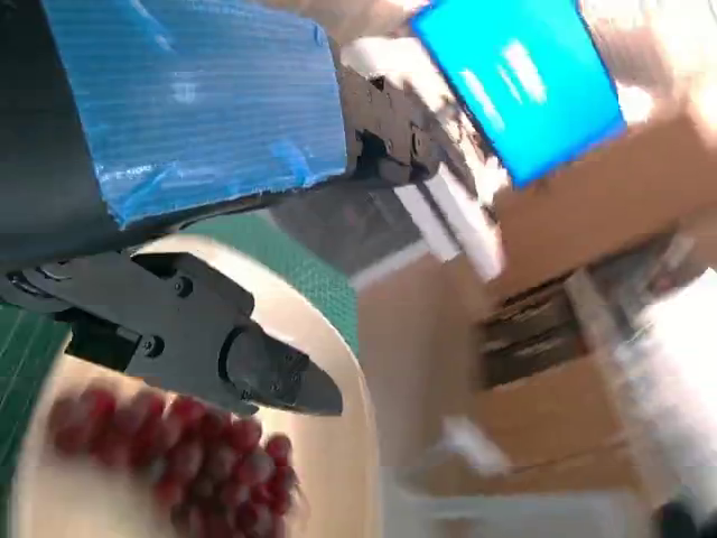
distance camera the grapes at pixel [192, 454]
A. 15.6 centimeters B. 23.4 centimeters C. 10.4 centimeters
B.
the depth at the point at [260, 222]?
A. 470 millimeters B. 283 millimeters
A.
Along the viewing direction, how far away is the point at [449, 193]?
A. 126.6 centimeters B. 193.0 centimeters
A.
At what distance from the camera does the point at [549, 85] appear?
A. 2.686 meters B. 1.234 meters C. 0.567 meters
B.
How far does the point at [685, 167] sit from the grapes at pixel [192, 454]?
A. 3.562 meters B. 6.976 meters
A.
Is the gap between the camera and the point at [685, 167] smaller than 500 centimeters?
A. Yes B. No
A.
